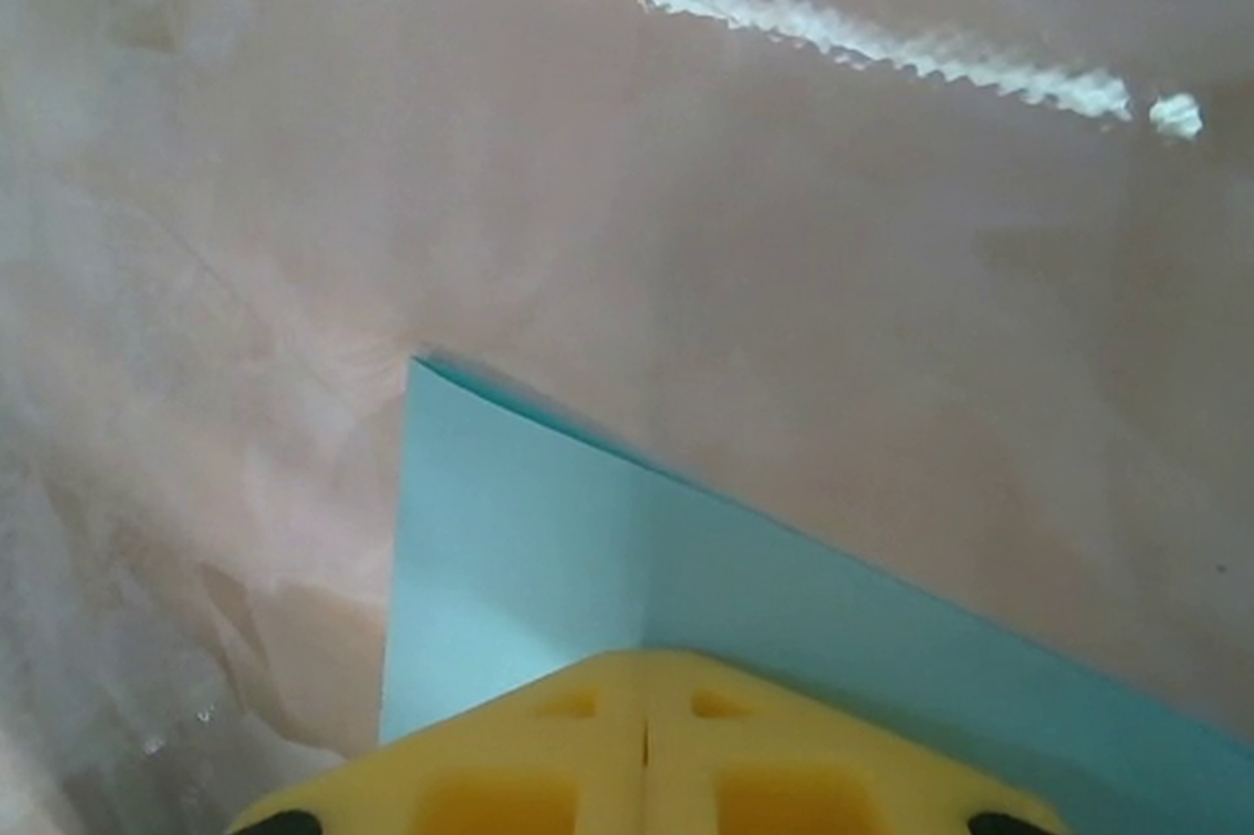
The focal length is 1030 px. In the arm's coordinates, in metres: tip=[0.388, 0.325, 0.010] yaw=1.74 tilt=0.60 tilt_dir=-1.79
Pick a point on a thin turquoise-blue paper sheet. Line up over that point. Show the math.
Thin turquoise-blue paper sheet: pixel (550, 550)
Spot straight below the gripper: (657, 697)
Offset right in the picture ≈ -0.011 m
Offset up in the picture ≈ 0.012 m
Picture right, in the arm's axes = (cos(yaw), sin(yaw)) = (cos(1.74), sin(1.74)) = (-0.168, 0.986)
Picture up, in the arm's axes = (-sin(yaw), cos(yaw)) = (-0.986, -0.168)
Move = offset right · picture right + offset up · picture up = -0.011 · (-0.168, 0.986) + 0.012 · (-0.986, -0.168) = (-0.010, -0.013) m
Goal = tip + move = (0.388, 0.325) + (-0.010, -0.013) = (0.378, 0.312) m
Distance to move = √((-0.010)² + (-0.013)²) = 0.016 m
Lined up before the move (within 0.02 m)? 0.016 < 0.02, so yes
